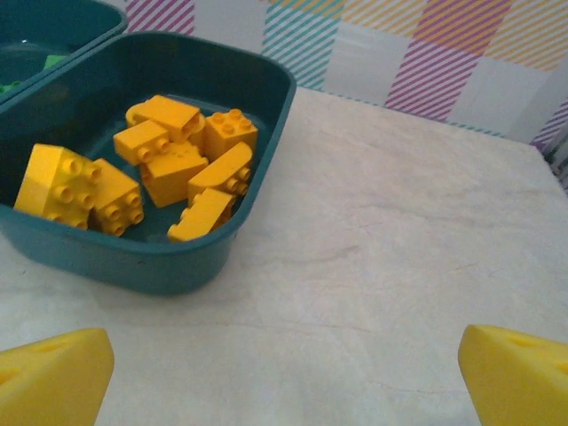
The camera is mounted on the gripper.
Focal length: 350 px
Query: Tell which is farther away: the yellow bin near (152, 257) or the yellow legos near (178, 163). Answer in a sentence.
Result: Of the yellow bin near (152, 257) and the yellow legos near (178, 163), the more distant from the viewpoint is the yellow legos.
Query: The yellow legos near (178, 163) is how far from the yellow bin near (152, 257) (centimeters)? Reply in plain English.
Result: Straight-line distance, the yellow bin near (152, 257) to the yellow legos near (178, 163): 10.0 cm.
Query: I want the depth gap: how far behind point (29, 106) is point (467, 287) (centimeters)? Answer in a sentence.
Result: The distance from the camera to point (467, 287) minus the distance to point (29, 106) comes out to 4.4 cm.
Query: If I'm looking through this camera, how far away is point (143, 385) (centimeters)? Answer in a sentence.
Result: Relative to the camera, point (143, 385) sits at a depth of 18.1 cm.
